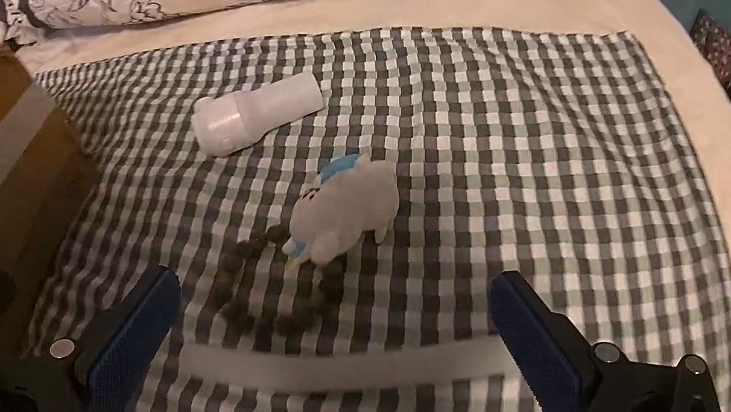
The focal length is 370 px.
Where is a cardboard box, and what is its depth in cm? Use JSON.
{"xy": [16, 159], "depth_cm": 19.7}
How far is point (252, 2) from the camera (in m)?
0.419
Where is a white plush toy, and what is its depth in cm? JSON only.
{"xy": [354, 197], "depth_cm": 19.6}
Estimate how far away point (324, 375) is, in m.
0.175
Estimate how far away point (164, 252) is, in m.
0.237
